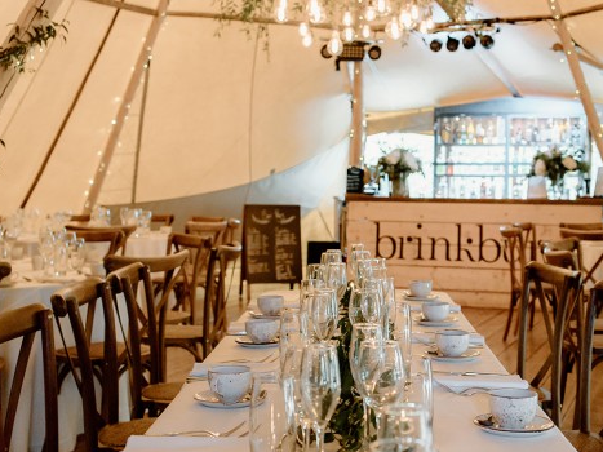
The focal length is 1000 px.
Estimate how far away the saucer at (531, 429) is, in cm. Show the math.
Opposite edges: (473, 422), (554, 425)
Real size ≈ 16.7 cm
Size in pixels = √((554 - 473)² + (425 - 422)²) = 81 px
Depth = focal length · real size / size in pixels = 1000 · 16.7 / 81 = 206.2 cm
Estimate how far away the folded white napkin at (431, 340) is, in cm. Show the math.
Opposite edges: (412, 340), (484, 340)
Real size ≈ 22.4 cm
Size in pixels = 484 - 412 = 72 px
Depth = focal length · real size / size in pixels = 1000 · 22.4 / 72 = 311.1 cm
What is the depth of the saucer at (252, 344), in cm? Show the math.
Opposite edges: (234, 338), (277, 345)
Real size ≈ 13.4 cm
Size in pixels = √((277 - 234)² + (345 - 338)²) = 44 px
Depth = focal length · real size / size in pixels = 1000 · 13.4 / 44 = 304.5 cm
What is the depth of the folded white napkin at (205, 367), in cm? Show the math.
Opposite edges: (190, 371), (277, 371)
Real size ≈ 23.2 cm
Size in pixels = 277 - 190 = 87 px
Depth = focal length · real size / size in pixels = 1000 · 23.2 / 87 = 266.7 cm
